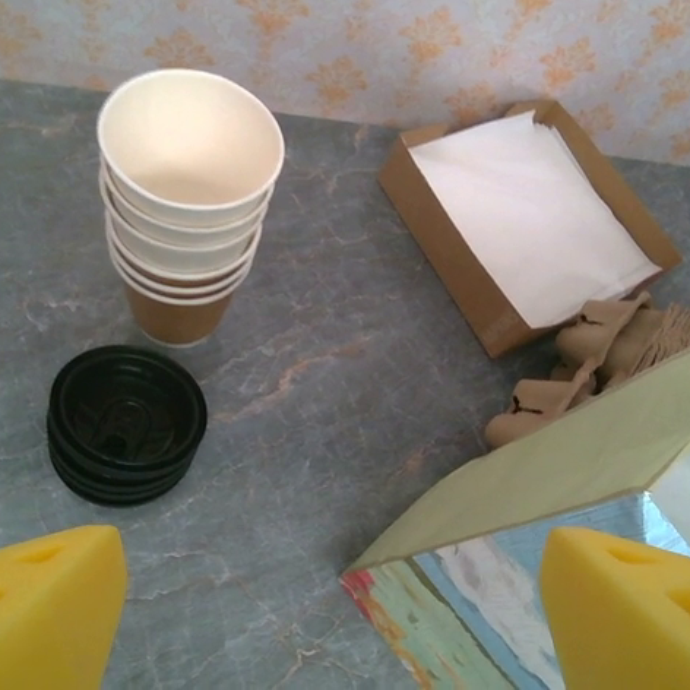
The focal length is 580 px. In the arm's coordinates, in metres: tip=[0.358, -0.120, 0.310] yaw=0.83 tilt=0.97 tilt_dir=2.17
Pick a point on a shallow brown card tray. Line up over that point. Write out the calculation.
Shallow brown card tray: pixel (449, 252)
Spot straight below the gripper: (187, 617)
Error right in the image ≈ 0.187 m
Error up in the image ≈ 0.280 m
Image right, in the arm's axes = (cos(yaw), sin(yaw)) = (cos(0.83), sin(0.83)) = (0.675, 0.738)
Image up, in the arm's axes = (-sin(yaw), cos(yaw)) = (-0.738, 0.675)
Move = error right · image right + error up · image up = 0.187 · (0.675, 0.738) + 0.280 · (-0.738, 0.675) = (-0.080, 0.327) m
Goal = tip + move = (0.358, -0.120) + (-0.080, 0.327) = (0.278, 0.207) m
Distance to move = √((-0.080)² + 0.327²) = 0.337 m
Already lined up (within 0.02 m)? 0.337 ≥ 0.02, so no
